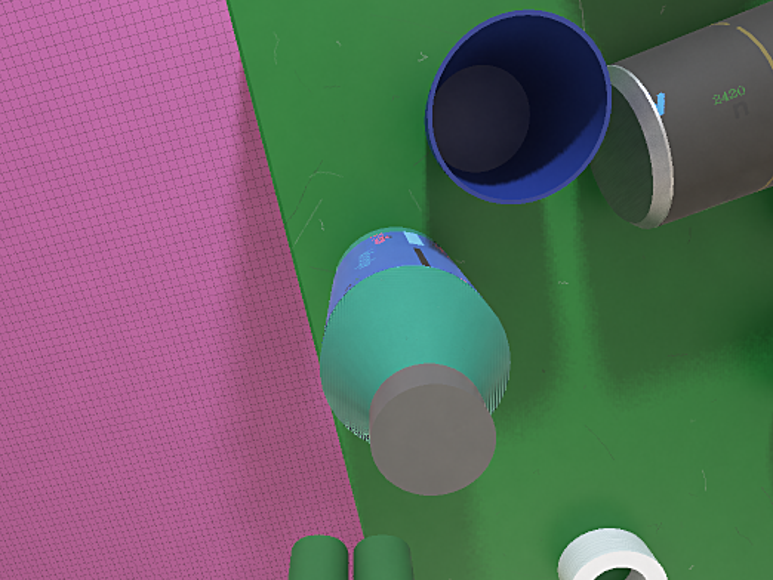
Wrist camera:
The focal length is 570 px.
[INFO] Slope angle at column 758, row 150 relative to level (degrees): 20
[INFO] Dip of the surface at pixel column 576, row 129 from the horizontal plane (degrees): 85
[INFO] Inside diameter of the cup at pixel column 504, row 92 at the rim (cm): 5.8
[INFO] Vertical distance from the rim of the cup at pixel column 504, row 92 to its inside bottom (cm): 6.6
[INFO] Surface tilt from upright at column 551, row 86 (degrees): 6
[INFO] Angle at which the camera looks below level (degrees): 76
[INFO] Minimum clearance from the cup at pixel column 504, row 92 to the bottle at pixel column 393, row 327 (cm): 2.5
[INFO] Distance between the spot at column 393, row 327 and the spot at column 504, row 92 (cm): 14.7
